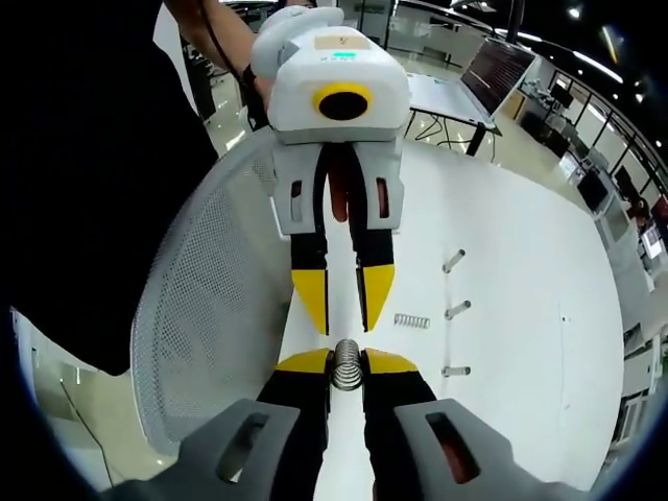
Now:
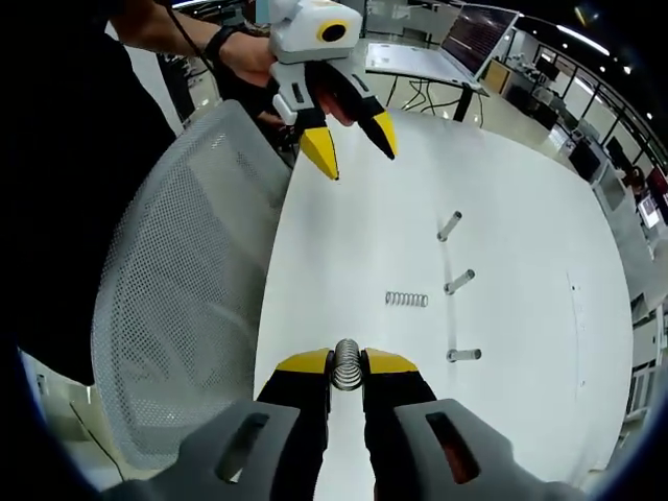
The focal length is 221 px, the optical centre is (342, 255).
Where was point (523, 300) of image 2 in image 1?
[514, 327]
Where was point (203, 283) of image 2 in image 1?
[234, 292]
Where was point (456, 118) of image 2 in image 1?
[469, 152]
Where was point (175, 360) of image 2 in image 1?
[204, 359]
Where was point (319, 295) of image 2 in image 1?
[339, 313]
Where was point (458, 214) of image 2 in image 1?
[462, 252]
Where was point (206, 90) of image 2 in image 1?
[227, 92]
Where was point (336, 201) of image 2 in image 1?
hidden
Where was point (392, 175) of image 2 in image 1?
[408, 210]
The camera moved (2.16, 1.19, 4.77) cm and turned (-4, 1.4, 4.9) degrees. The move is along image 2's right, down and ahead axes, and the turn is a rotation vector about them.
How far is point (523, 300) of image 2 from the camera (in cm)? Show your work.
In image 1: (514, 327)
Lens distortion: too large to triangulate
Estimated depth ≈ 26.1 cm
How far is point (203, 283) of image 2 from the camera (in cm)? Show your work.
In image 1: (234, 292)
Lens distortion: too large to triangulate
Estimated depth ≈ 25.2 cm
